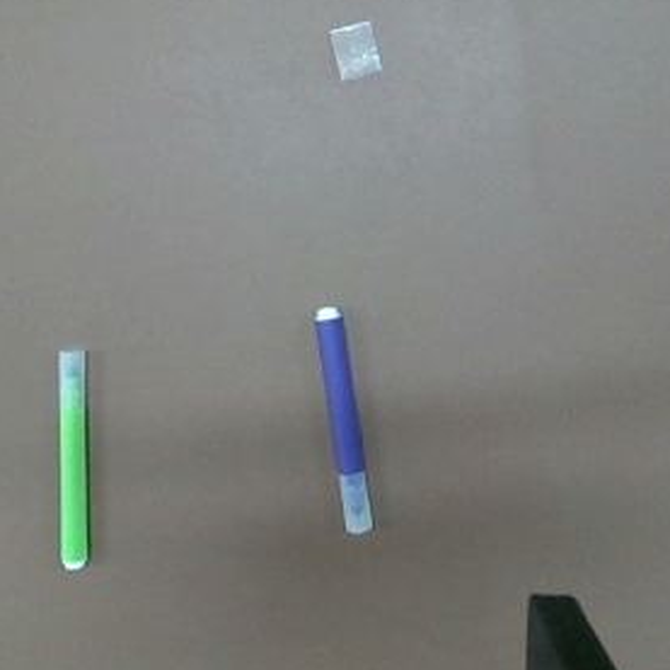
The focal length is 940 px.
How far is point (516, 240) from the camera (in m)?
0.534
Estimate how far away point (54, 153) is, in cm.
55.5
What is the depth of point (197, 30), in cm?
54.4
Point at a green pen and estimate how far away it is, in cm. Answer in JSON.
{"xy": [71, 361], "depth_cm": 55.6}
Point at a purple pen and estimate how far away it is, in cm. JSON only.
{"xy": [330, 320], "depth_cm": 53.8}
